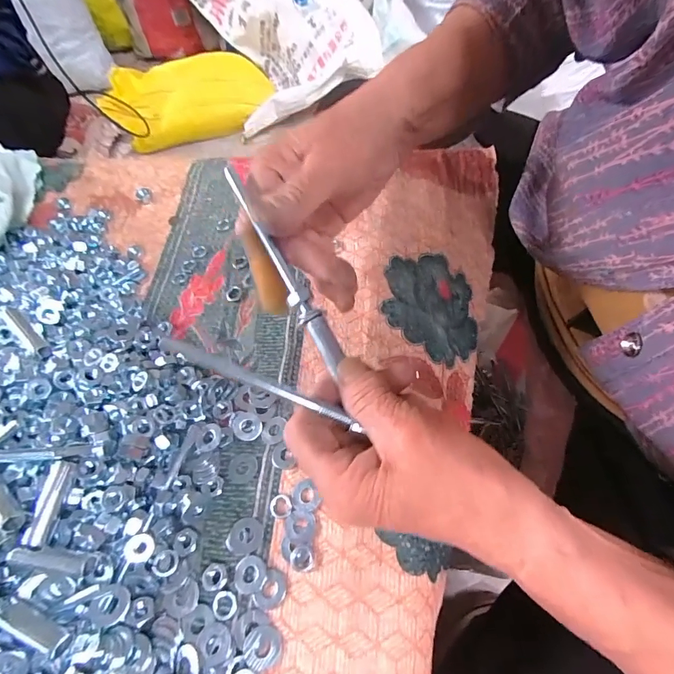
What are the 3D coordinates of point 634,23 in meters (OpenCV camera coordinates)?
(0.179, -0.187, 0.228)

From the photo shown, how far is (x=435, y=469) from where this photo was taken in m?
0.160

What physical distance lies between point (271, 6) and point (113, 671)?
1567 millimetres

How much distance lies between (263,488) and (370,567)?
7.8cm

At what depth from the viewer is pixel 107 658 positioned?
0.689 ft

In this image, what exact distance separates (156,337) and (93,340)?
0.041m

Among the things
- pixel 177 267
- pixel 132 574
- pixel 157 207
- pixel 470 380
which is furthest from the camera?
pixel 157 207

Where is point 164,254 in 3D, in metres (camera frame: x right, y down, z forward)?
(-0.149, -0.071, 0.364)

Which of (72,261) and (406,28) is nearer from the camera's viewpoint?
(72,261)

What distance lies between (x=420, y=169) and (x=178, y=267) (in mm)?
231

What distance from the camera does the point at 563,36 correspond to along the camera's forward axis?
29.5 cm

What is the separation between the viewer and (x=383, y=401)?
0.183 m

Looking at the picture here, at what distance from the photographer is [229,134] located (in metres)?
1.343

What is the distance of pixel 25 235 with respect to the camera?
391 millimetres

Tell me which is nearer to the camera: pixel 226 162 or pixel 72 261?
pixel 72 261

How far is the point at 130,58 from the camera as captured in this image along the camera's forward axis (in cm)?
165.6

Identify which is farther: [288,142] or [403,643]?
[288,142]

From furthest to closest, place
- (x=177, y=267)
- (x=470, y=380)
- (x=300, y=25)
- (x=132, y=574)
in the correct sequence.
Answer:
(x=300, y=25)
(x=177, y=267)
(x=470, y=380)
(x=132, y=574)

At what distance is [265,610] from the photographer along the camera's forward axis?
8.31 inches

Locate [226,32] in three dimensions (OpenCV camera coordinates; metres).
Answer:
(-0.343, -0.966, 1.328)

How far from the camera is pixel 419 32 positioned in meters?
1.320

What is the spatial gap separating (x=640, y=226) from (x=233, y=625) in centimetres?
29.9

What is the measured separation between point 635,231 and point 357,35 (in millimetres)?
1325
